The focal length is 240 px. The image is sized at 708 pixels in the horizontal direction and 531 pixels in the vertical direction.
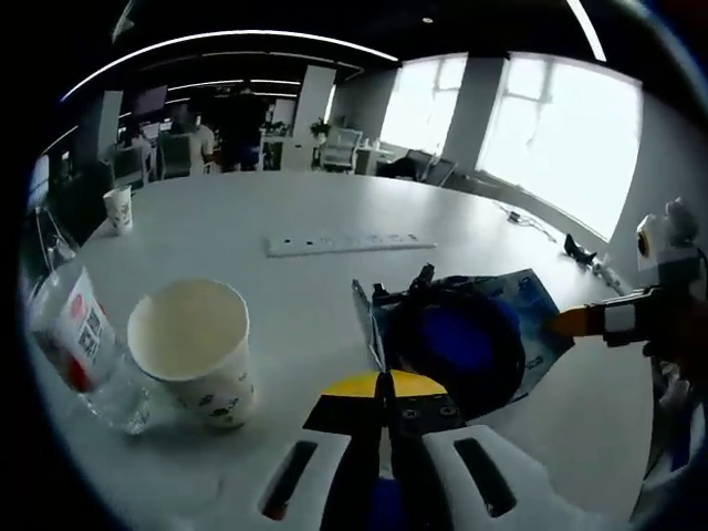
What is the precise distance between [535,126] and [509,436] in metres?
2.741

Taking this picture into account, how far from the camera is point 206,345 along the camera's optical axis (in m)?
0.116

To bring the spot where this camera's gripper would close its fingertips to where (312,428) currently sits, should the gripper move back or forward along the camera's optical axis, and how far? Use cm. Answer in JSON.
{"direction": "back", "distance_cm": 6.0}

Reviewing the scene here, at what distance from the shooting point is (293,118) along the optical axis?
4.230 m

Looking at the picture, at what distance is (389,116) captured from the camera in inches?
140.34

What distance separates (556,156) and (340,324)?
2.536 meters

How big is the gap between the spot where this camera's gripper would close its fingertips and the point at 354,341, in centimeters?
8.2

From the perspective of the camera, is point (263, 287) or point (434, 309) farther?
point (263, 287)

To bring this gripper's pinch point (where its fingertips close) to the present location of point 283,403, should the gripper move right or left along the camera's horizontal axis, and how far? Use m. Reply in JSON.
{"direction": "left", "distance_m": 0.063}

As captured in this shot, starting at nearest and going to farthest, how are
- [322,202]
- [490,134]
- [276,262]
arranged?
[276,262], [322,202], [490,134]

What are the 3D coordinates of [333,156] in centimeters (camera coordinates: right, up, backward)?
(-56.4, 151.4, -275.3)

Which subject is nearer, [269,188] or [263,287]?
[263,287]

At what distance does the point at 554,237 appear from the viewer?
0.988 metres

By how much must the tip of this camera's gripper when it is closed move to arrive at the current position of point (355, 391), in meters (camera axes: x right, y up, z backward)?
(-0.006, 0.001, 0.034)

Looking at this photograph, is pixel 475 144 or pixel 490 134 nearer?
pixel 490 134

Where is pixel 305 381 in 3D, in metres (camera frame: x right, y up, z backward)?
(-0.054, -0.082, -0.159)

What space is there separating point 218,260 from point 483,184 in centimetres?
238.9

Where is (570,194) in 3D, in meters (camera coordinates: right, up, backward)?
(1.805, 0.736, -1.543)

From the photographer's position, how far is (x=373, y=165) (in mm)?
2860

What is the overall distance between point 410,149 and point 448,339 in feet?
9.623

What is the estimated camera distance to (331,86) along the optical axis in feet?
13.132

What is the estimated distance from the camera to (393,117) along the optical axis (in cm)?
350.2

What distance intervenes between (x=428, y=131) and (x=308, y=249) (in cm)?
347.7

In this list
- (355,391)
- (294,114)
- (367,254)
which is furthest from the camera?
(294,114)

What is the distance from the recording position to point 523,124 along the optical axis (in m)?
1.779

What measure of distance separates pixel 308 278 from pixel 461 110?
322.3cm

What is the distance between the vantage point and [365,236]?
396 millimetres
